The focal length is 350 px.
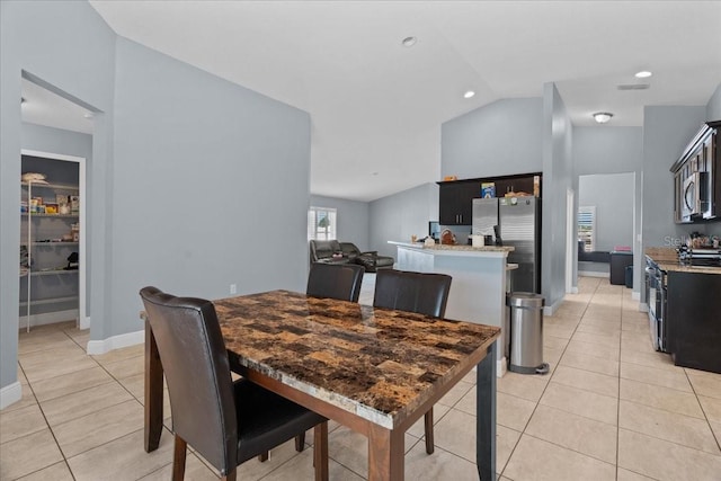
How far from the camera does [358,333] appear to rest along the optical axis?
1359 millimetres

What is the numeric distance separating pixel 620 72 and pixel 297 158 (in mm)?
4133

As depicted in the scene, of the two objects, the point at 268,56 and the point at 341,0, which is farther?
the point at 268,56

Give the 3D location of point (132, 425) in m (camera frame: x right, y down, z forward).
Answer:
(-1.33, 1.07, 2.03)

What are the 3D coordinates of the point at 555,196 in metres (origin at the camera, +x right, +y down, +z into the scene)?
(2.81, -0.63, 5.02)

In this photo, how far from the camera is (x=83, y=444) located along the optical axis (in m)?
1.84

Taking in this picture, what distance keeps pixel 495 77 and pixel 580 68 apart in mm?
981

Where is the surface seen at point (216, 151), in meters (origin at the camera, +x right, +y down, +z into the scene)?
(-1.64, -1.02, 4.00)

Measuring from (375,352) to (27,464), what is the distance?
73.9 inches

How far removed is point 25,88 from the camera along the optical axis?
10.1ft

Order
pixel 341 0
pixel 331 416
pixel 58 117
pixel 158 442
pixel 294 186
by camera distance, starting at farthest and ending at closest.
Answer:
pixel 294 186, pixel 58 117, pixel 341 0, pixel 158 442, pixel 331 416

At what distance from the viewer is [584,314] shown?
192 inches

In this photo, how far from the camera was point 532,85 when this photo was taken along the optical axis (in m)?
4.84

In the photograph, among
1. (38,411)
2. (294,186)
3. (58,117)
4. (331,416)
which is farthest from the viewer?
(294,186)

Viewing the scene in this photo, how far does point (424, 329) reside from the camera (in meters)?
1.43

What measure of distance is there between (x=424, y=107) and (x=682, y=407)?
4.75 m

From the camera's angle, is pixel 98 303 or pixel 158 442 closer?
pixel 158 442

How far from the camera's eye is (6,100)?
2191mm

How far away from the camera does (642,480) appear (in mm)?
1590

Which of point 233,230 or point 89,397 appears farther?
point 233,230

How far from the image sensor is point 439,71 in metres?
4.49

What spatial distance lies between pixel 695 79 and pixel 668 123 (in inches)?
37.7

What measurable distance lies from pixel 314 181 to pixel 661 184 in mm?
6965
